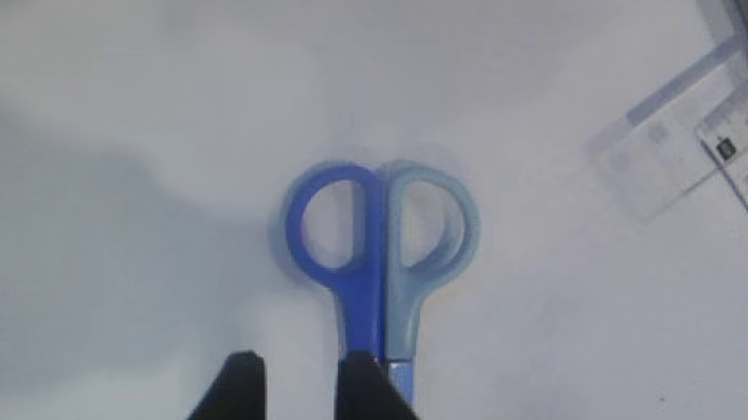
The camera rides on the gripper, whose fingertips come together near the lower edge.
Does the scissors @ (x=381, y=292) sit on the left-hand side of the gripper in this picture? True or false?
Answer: False.
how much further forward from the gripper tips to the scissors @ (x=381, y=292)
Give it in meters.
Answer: Roughly 0.075 meters.
